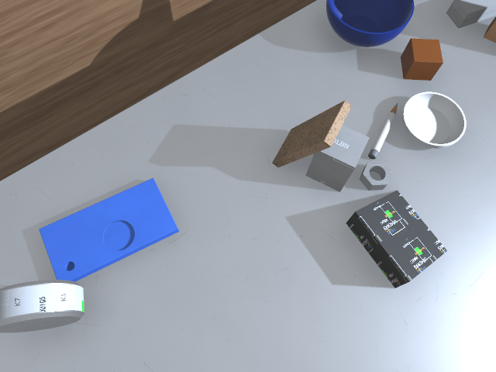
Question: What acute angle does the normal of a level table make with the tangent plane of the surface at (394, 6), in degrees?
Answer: 27

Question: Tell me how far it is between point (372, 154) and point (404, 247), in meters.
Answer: 0.129

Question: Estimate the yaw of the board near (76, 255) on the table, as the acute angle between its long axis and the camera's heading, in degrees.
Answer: 58

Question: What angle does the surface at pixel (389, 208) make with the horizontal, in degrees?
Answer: 28

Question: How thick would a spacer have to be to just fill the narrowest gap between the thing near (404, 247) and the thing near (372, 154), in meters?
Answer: 0.048

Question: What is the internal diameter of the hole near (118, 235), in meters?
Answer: 0.036

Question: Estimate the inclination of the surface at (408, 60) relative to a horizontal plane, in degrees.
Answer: 90

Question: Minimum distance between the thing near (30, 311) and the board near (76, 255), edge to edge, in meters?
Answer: 0.007

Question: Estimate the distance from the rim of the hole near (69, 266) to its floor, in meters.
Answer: 0.007

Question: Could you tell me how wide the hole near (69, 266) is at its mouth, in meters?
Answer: 0.011

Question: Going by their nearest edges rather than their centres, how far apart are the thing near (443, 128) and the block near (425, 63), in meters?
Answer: 0.034

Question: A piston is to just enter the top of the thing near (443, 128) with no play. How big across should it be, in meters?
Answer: 0.077

